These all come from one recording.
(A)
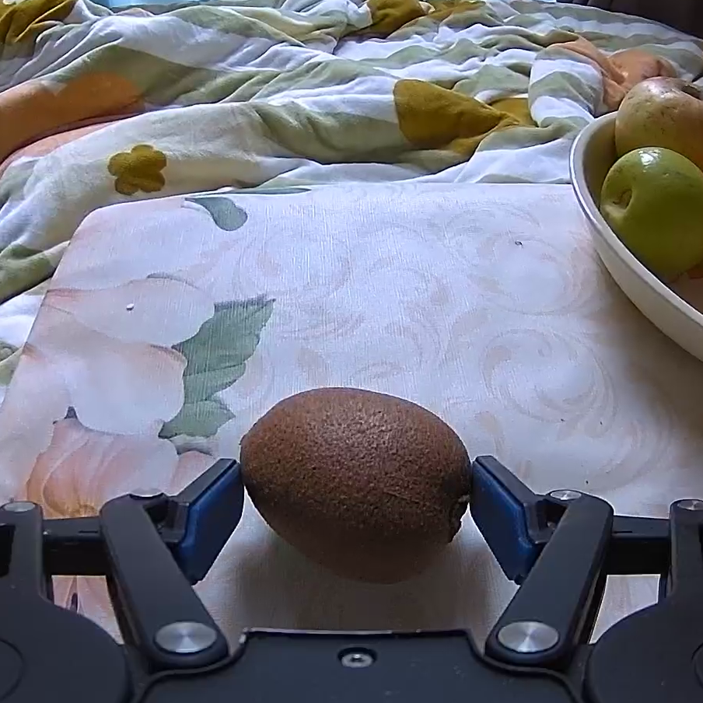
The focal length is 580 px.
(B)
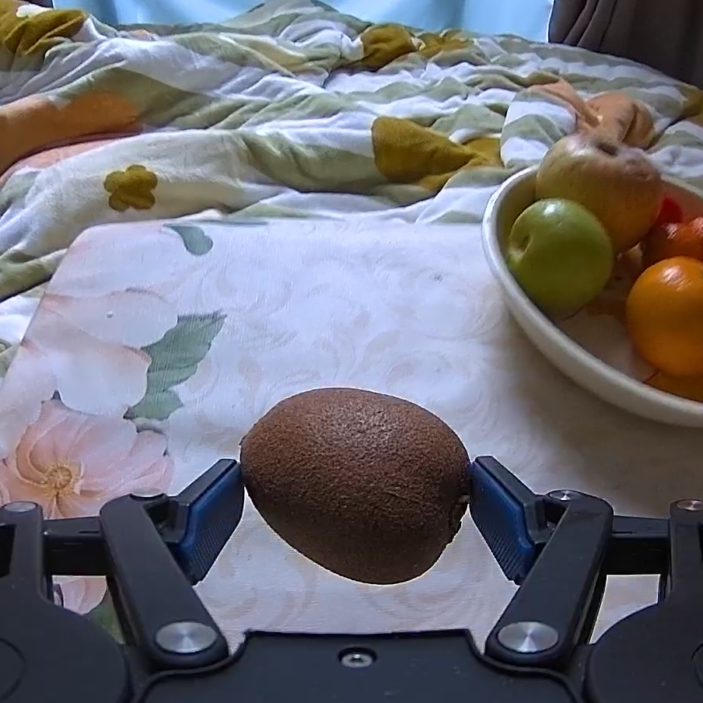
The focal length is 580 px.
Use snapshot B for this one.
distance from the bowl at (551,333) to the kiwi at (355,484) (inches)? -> 5.3 inches
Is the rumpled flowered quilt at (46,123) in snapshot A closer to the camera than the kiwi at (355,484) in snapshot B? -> No
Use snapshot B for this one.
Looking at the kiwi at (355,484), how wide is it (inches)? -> 2.1 inches
